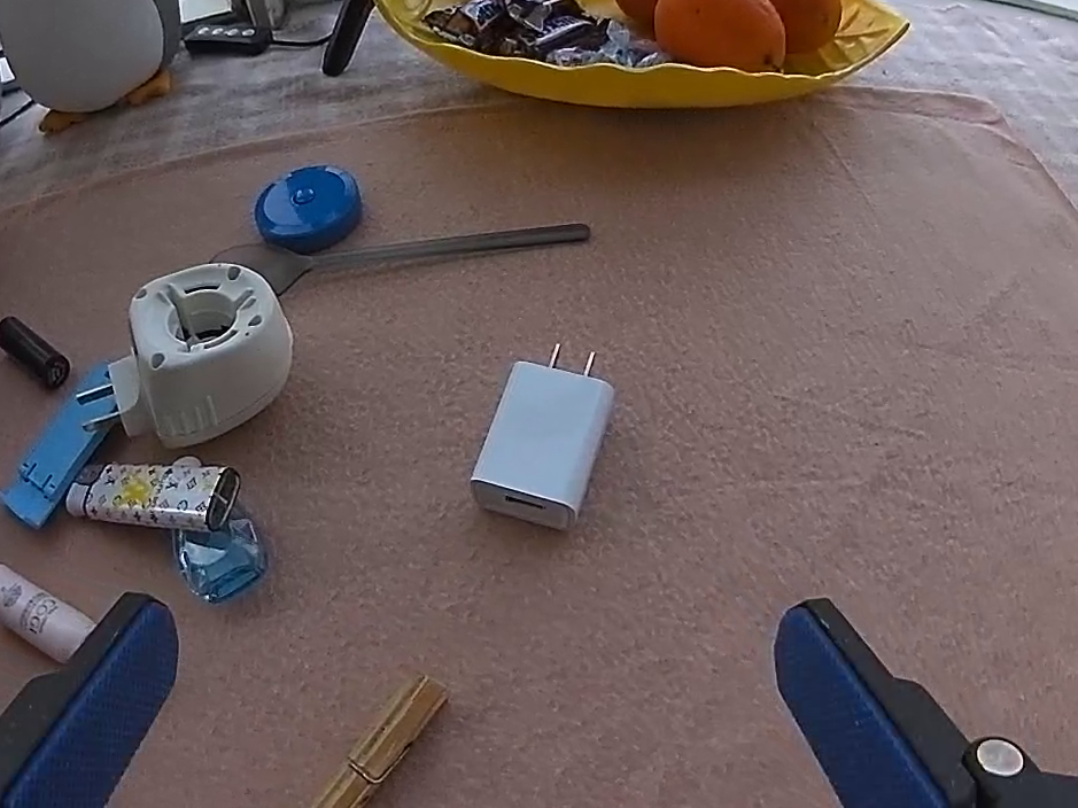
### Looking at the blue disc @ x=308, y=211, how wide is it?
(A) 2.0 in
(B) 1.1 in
A

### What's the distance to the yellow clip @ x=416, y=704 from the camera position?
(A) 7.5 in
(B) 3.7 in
A

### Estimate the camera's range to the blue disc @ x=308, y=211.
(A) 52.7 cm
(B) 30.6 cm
B

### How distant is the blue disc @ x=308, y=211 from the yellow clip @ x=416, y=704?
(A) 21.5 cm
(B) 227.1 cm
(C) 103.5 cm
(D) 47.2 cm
A

